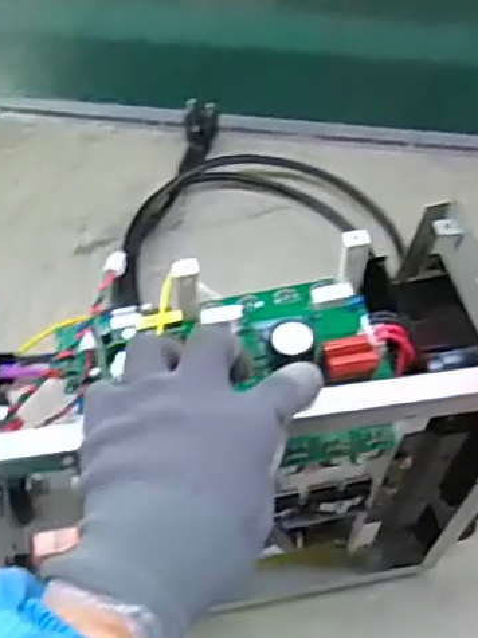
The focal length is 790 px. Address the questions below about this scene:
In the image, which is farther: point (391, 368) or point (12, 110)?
point (12, 110)

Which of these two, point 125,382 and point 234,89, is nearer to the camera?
point 125,382

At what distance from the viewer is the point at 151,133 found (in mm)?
842

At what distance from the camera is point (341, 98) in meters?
0.927

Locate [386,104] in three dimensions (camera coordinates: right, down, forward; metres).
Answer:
(0.160, -0.234, 0.905)

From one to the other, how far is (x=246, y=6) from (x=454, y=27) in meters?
0.254

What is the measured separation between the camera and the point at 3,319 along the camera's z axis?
690mm

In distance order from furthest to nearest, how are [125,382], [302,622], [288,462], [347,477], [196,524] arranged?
1. [302,622]
2. [347,477]
3. [288,462]
4. [125,382]
5. [196,524]

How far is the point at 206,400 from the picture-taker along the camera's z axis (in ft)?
1.065

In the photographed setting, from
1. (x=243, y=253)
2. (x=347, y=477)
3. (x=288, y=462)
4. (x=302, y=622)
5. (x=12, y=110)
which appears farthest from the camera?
(x=12, y=110)

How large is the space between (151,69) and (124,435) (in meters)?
0.733

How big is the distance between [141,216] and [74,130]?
0.531ft

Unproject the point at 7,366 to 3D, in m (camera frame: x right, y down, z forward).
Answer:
(-0.134, 0.027, 0.450)

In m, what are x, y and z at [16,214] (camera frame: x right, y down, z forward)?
(-0.217, -0.101, 0.770)

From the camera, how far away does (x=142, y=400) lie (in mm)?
333

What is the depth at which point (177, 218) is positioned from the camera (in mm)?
765

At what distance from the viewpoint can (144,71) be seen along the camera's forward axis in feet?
3.169

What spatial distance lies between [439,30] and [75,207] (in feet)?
1.519

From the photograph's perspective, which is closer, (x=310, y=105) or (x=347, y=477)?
(x=347, y=477)

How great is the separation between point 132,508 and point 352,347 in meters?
0.184

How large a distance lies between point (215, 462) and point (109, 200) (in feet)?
1.714

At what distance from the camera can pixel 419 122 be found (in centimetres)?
87.6

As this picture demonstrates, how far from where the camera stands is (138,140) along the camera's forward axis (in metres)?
0.836
